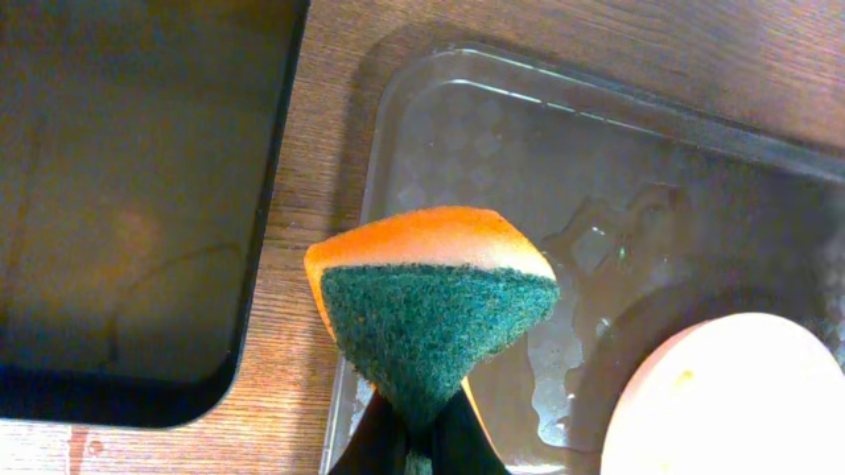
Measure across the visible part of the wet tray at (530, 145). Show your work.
True size ≈ 21.1 cm
Edge pixels: (602, 81), (602, 441)
Size in the image = 441 − 81 = 360 px
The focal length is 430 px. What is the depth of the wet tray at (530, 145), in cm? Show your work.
Distance = focal length × true size / size in the image = 430 × 21.1 / 360 = 25.2 cm
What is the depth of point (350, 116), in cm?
21.3
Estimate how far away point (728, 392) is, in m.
0.26
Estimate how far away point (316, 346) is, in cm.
20.7
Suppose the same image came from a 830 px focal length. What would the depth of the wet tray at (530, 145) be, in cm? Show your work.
Distance = focal length × true size / size in the image = 830 × 21.1 / 360 = 48.6 cm
